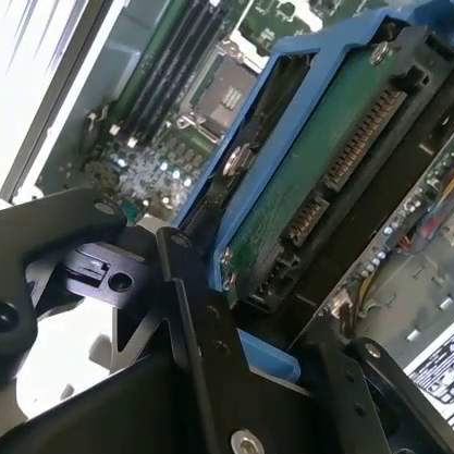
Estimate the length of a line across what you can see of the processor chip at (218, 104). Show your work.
Real size: about 6.6 cm
Edge pixels: (205, 126), (243, 66)
Apparent size = sqrt((243 - 205)^2 + (126 - 66)^2) = 71 px
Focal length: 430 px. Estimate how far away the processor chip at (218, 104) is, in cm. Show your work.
Depth = focal length * real size / apparent size = 430 * 6.6 / 71 = 40.0 cm
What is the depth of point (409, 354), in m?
0.360
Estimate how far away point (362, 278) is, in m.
0.476
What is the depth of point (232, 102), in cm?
42.1
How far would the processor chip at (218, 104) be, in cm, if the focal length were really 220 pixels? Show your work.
Depth = focal length * real size / apparent size = 220 * 6.6 / 71 = 20.5 cm
